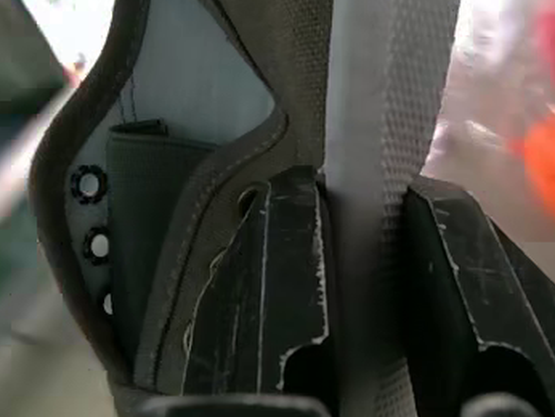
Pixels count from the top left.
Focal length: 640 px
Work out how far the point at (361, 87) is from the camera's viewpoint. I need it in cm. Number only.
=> 7.9
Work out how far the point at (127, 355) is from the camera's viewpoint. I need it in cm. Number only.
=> 16.5
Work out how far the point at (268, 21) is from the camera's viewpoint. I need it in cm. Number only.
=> 10.1
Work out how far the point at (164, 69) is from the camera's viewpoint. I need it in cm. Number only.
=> 13.9
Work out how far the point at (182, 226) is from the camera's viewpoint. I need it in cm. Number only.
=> 13.3
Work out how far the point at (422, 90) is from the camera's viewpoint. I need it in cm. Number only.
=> 8.3
